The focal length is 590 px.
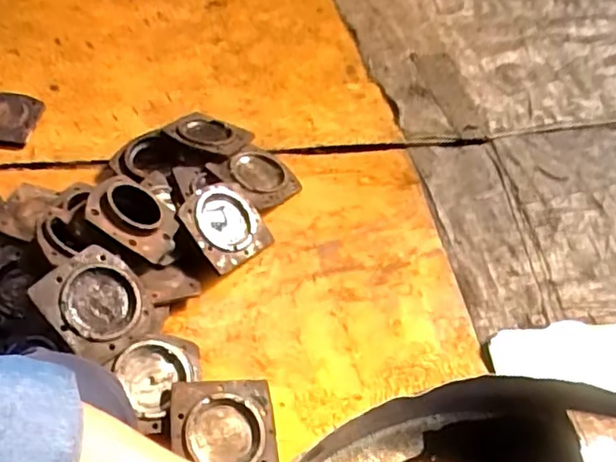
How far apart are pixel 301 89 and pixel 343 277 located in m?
0.57

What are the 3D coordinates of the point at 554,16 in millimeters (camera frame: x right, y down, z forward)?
(623, -545, 1711)

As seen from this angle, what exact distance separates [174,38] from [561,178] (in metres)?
0.94

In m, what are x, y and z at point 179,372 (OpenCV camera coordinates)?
(-0.187, 0.207, 0.831)

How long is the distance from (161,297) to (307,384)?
10.47 inches

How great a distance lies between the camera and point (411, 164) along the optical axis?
1234 mm

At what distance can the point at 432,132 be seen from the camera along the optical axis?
129.7 centimetres

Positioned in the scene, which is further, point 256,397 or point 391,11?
point 391,11

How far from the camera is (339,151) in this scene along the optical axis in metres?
1.23

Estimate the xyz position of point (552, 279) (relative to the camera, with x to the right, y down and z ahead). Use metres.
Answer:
(0.422, 0.090, 1.108)

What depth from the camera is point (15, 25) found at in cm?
164.9

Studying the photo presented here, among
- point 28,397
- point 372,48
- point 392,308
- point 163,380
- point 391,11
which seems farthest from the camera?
point 391,11

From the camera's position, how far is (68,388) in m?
0.31

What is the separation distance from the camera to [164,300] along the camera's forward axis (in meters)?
0.92

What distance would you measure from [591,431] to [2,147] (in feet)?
3.76

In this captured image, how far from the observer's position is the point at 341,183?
3.867 feet

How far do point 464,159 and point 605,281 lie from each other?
352 mm

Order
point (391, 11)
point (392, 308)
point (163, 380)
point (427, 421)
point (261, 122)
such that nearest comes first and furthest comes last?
point (427, 421)
point (163, 380)
point (392, 308)
point (261, 122)
point (391, 11)

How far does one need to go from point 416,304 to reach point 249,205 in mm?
331

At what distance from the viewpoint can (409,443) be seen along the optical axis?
53.1 cm

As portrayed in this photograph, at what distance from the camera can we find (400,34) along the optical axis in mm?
1524

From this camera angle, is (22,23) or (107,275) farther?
(22,23)

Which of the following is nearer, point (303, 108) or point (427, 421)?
point (427, 421)
